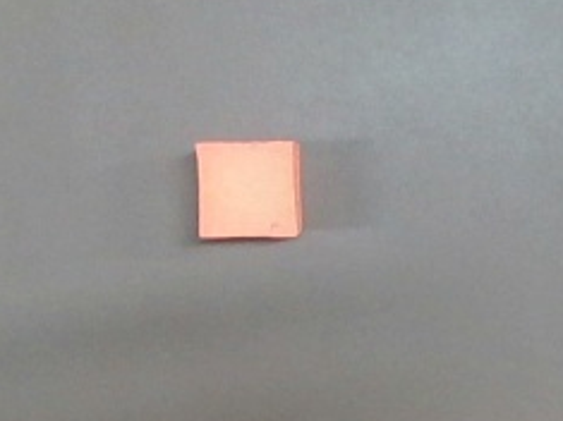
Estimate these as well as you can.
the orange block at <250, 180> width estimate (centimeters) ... 6.4
